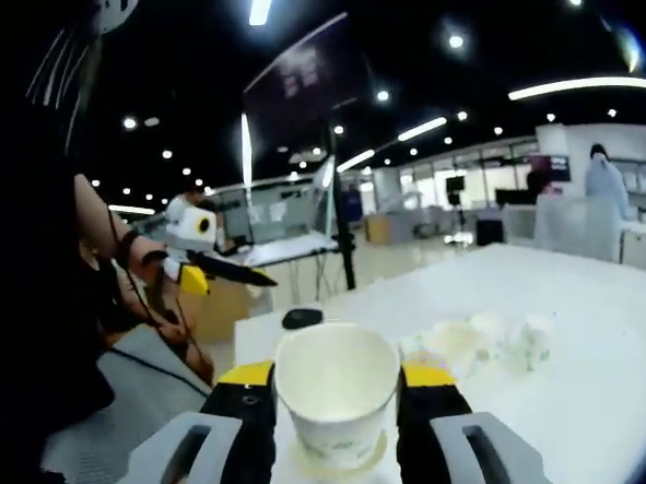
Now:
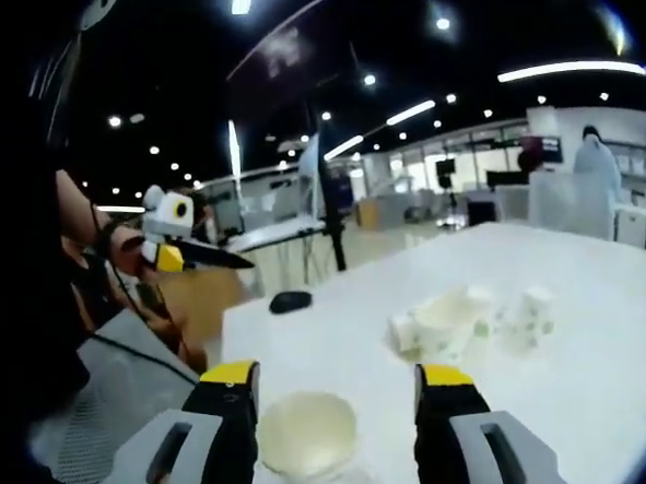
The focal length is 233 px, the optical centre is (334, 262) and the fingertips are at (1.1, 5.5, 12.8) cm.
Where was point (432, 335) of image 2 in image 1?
[437, 360]
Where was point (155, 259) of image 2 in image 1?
[178, 278]
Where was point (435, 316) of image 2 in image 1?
[441, 341]
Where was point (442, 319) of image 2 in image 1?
[448, 345]
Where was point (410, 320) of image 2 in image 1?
[417, 346]
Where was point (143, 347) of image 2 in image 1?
[161, 363]
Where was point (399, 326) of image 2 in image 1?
[406, 350]
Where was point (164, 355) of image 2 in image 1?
[180, 370]
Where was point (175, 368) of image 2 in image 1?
[190, 382]
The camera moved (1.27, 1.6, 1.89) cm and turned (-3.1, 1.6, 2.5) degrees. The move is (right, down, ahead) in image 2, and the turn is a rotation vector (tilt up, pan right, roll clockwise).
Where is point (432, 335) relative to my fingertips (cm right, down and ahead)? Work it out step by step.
In image 1: (437, 360)
Lens distortion: too large to triangulate
Estimated depth ~ 21.4 cm
Right of the camera ~ 10.0 cm
Down from the camera ~ 7.5 cm
Offset = (right, down, depth) - fingertips = (10.0, 7.5, 21.4) - (1.1, 5.5, 12.8) = (8.9, 2.0, 8.6) cm
Between the fingers? no
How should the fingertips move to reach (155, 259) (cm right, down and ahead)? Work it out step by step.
In image 1: (178, 278)
Lens distortion: too large to triangulate
Estimated depth ~ 22.6 cm
Right of the camera ~ -22.1 cm
Down from the camera ~ -0.4 cm
Offset = (right, down, depth) - fingertips = (-22.1, -0.4, 22.6) - (1.1, 5.5, 12.8) = (-23.2, -5.9, 9.8) cm
Between the fingers? no
